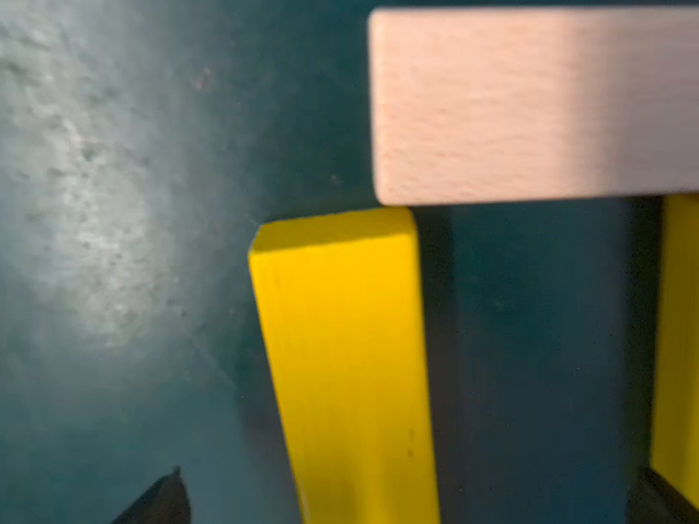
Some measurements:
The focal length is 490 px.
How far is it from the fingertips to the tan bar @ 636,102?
about 8.3 cm

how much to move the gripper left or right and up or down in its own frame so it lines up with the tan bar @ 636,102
right by 3.8 cm / up by 7.2 cm

